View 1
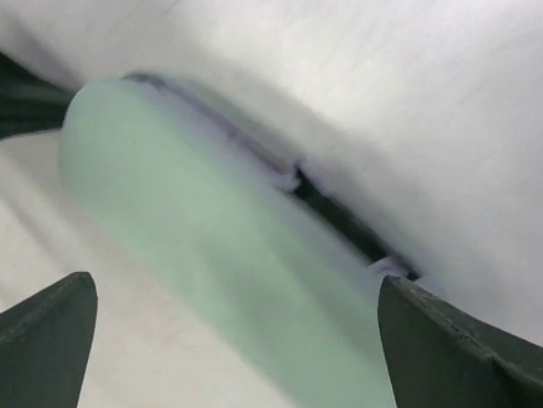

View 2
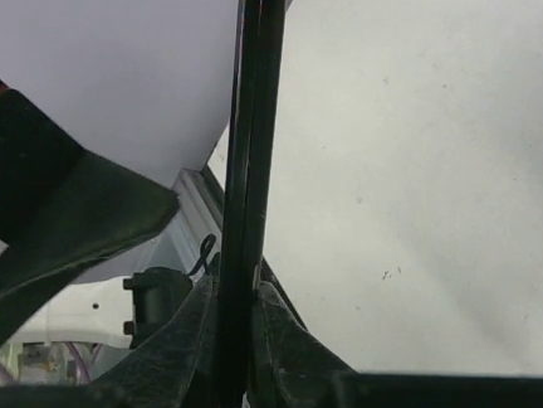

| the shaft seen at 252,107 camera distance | 11 cm |
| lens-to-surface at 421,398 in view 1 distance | 12 cm |
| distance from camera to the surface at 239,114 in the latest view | 11 cm |
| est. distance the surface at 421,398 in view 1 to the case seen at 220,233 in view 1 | 11 cm |
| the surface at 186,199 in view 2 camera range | 82 cm |
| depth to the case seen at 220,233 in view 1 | 20 cm |
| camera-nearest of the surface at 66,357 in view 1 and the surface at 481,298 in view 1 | the surface at 66,357 in view 1 |
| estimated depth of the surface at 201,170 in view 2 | 83 cm |
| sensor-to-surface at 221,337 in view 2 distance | 12 cm |
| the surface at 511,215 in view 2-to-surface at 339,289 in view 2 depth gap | 12 cm |
